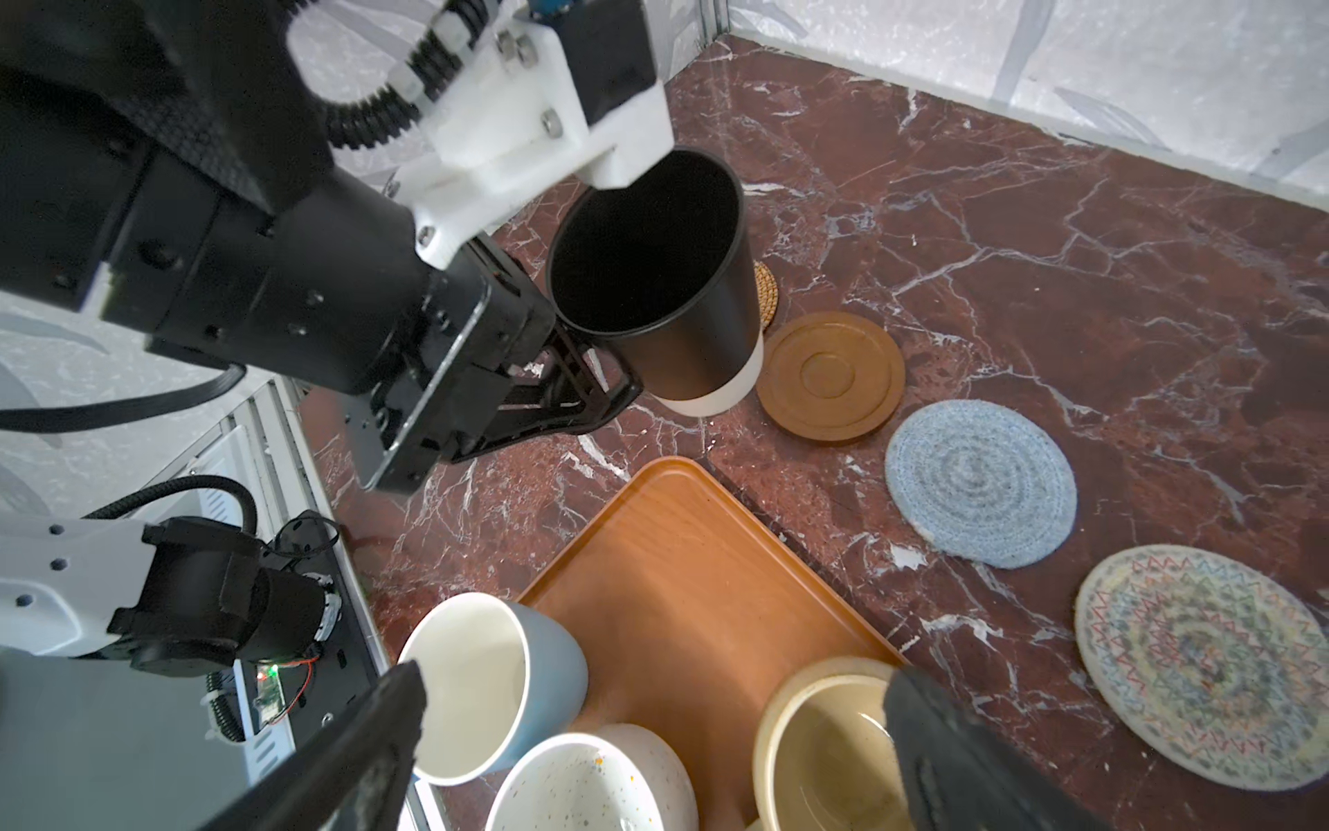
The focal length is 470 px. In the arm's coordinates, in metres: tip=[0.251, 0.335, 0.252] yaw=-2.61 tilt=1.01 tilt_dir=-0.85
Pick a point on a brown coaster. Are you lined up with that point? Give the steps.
Brown coaster: at (832, 375)
Spot straight below the gripper: (754, 697)
Gap right in the picture ~ 0.086 m
Gap up in the picture ~ 0.205 m
Picture right, in the arm's axes = (cos(yaw), sin(yaw)) = (cos(-2.61), sin(-2.61)) = (-0.862, -0.507)
Picture up, in the arm's axes = (-sin(yaw), cos(yaw)) = (0.507, -0.862)
Move = gap right * picture right + gap up * picture up = 0.086 * (-0.862, -0.507) + 0.205 * (0.507, -0.862) = (0.030, -0.220) m
New position = tip + move = (0.251, 0.335) + (0.030, -0.220) = (0.281, 0.115) m
Distance to move = sqrt(0.030**2 + (-0.220)**2) = 0.222 m
Lined up (within 0.02 m)? 0.222 >= 0.02, so no
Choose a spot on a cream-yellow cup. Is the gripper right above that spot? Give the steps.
Cream-yellow cup: at (828, 749)
Spot straight below the gripper: (754, 697)
Gap right in the picture ~ 0.040 m
Gap up in the picture ~ -0.026 m
Picture right, in the arm's axes = (cos(yaw), sin(yaw)) = (cos(-2.61), sin(-2.61)) = (-0.862, -0.507)
Picture up, in the arm's axes = (-sin(yaw), cos(yaw)) = (0.507, -0.862)
Move = gap right * picture right + gap up * picture up = 0.040 * (-0.862, -0.507) + (-0.026) * (0.507, -0.862) = (-0.048, 0.002) m
New position = tip + move = (0.251, 0.335) + (-0.048, 0.002) = (0.203, 0.337) m
Distance to move = sqrt((-0.048)**2 + 0.002**2) = 0.048 m
Lined up (within 0.02 m)? 0.048 >= 0.02, so no
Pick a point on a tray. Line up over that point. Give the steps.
Tray: at (669, 576)
Spot straight below the gripper: (754, 697)
Gap right in the picture ~ -0.052 m
Gap up in the picture ~ 0.072 m
Picture right, in the arm's axes = (cos(yaw), sin(yaw)) = (cos(-2.61), sin(-2.61)) = (-0.862, -0.507)
Picture up, in the arm's axes = (-sin(yaw), cos(yaw)) = (0.507, -0.862)
Move = gap right * picture right + gap up * picture up = -0.052 * (-0.862, -0.507) + 0.072 * (0.507, -0.862) = (0.081, -0.036) m
New position = tip + move = (0.251, 0.335) + (0.081, -0.036) = (0.332, 0.299) m
Distance to move = sqrt(0.081**2 + (-0.036)**2) = 0.089 m
Lined up to begin with (within 0.02 m)? 0.089 >= 0.02, so no
